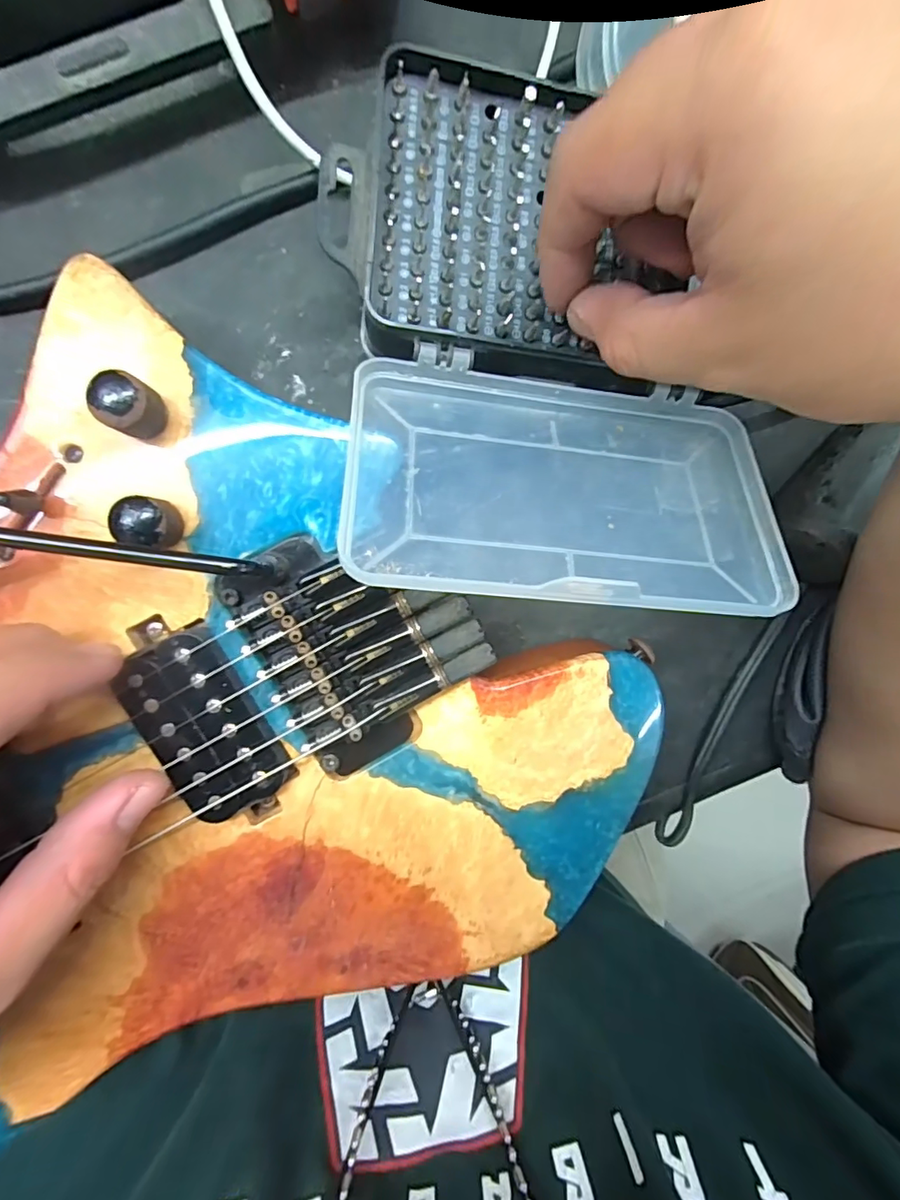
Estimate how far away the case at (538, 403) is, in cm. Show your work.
Edge pixels: (556, 85), (556, 601)
Physical size ≈ 18.4 cm
Apparent size = 601 - 85 = 516 px
Focal length ≈ 500 px
Depth = focal length * physical size / apparent size = 500 * 18.4 / 516 = 17.8 cm
